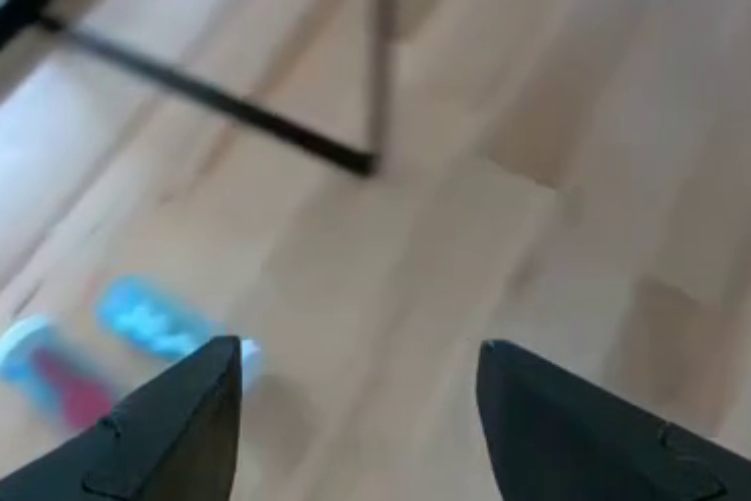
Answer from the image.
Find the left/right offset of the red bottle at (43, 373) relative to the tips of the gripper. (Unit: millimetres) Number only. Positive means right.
-112
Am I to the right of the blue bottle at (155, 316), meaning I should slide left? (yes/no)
yes
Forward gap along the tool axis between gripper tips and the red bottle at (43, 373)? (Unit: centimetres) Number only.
12.1
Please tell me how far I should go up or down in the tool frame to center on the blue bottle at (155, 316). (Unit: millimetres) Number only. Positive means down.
52
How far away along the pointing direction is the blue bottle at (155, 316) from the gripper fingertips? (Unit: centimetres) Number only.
13.2
